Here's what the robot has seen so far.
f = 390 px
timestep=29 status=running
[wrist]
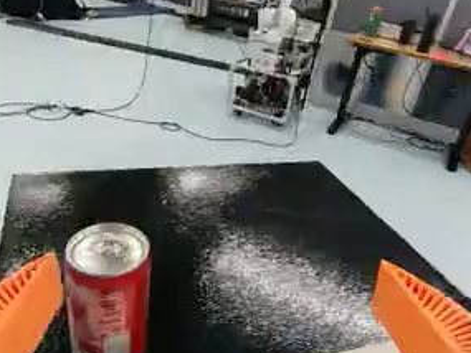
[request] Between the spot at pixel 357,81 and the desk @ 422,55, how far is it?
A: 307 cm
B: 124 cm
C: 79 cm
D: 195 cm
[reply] C
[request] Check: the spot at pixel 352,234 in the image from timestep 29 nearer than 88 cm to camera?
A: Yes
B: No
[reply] A
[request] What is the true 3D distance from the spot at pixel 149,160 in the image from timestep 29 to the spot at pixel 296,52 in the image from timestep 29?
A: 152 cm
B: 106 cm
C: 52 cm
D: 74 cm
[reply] A
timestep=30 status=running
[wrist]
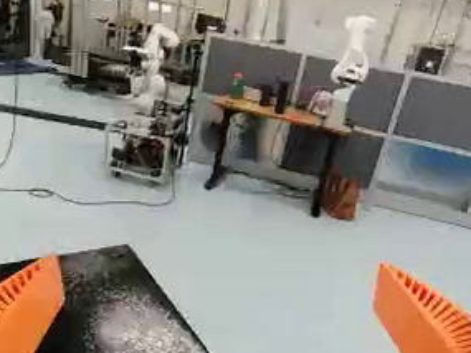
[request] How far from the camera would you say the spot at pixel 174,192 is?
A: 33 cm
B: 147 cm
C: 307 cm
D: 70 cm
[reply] C
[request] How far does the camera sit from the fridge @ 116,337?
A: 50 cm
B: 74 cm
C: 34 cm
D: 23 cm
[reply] A
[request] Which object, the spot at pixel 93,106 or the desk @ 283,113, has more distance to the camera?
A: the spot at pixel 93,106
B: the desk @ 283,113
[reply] A
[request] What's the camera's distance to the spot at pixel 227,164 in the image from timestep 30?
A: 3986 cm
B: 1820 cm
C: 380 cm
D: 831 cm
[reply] C
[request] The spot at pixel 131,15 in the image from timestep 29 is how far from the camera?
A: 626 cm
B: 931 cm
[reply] A
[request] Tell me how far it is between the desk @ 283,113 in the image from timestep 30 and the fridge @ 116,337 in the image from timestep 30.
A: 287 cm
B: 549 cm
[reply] A
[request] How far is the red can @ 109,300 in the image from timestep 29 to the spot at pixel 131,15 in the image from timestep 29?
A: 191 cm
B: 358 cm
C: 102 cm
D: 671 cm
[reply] D
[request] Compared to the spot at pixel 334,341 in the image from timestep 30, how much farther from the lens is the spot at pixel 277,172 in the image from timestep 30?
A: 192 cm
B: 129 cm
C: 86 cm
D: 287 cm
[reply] A
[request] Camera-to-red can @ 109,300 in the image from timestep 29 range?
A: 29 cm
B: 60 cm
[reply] A
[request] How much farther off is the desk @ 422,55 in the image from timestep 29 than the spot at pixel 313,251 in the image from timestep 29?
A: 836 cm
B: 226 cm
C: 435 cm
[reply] B
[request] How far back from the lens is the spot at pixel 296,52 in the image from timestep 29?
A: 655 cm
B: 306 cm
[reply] B
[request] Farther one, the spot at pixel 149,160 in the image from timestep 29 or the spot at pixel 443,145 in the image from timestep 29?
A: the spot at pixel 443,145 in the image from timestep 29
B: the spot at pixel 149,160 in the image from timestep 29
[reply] A
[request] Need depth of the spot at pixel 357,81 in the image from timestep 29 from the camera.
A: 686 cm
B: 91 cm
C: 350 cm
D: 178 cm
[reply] C
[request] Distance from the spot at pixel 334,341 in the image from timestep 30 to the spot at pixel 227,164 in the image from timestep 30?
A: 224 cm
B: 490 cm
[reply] A
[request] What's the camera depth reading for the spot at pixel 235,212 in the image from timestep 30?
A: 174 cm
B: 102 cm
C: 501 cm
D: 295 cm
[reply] D
